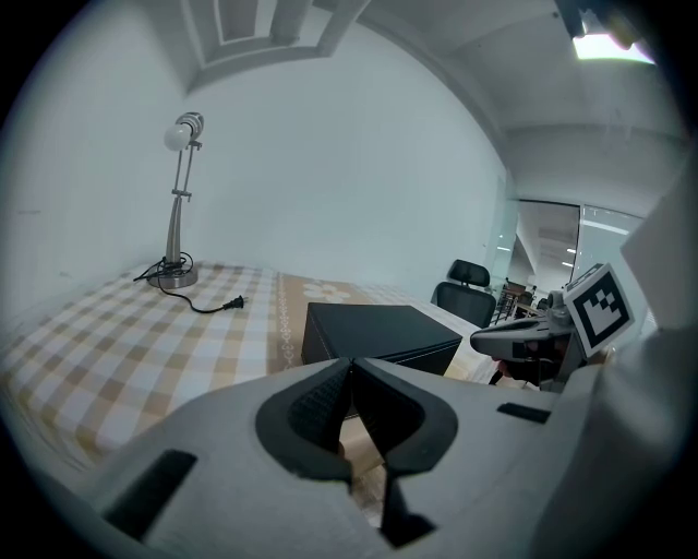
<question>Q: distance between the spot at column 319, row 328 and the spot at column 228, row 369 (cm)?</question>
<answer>14 cm</answer>
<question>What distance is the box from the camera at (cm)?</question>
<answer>18 cm</answer>
